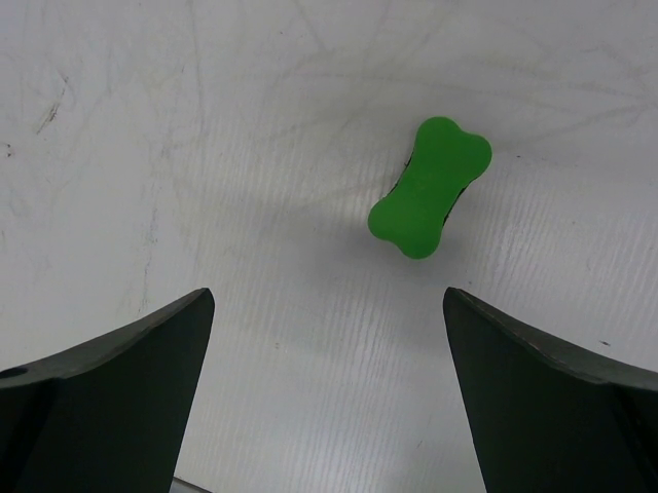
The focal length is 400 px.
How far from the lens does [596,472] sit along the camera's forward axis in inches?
2.68

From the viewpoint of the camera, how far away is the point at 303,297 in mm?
254

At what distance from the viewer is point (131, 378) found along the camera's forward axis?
0.091 meters

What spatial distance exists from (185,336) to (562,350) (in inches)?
4.06

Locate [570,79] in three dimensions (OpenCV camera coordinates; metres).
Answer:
(0.124, -0.089, 0.206)

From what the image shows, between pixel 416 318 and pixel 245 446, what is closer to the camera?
pixel 416 318

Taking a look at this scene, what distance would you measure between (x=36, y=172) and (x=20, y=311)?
11.0 cm

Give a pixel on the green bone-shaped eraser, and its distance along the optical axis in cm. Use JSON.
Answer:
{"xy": [430, 185], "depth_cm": 21.0}

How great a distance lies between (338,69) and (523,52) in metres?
0.100

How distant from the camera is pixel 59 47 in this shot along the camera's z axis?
0.276 metres

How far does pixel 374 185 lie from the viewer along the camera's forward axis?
0.235 m

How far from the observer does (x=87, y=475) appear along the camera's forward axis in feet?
0.254

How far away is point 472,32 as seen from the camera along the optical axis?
8.42 inches

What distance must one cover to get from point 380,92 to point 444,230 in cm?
8.7

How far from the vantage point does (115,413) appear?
8.4cm

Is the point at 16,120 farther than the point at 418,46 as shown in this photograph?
Yes

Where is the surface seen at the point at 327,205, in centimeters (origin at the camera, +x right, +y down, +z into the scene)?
(-0.2, -2.8, 24.3)

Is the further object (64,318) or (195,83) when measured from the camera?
(64,318)
